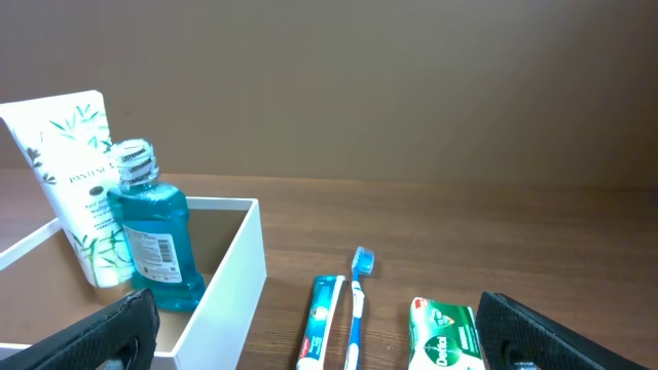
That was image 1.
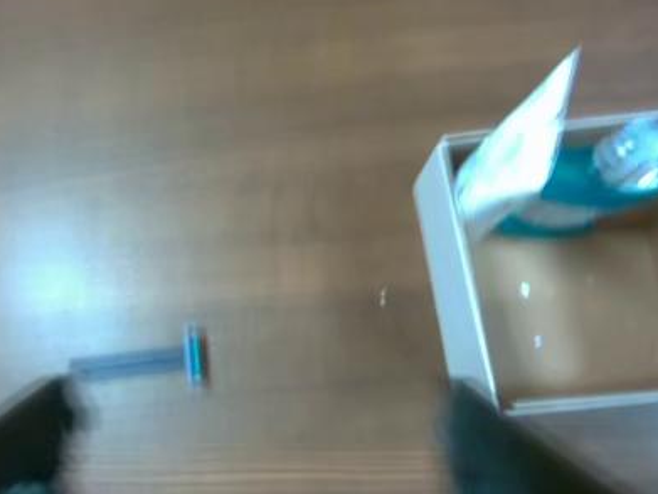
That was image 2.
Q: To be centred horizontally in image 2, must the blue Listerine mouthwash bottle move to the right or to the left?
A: left
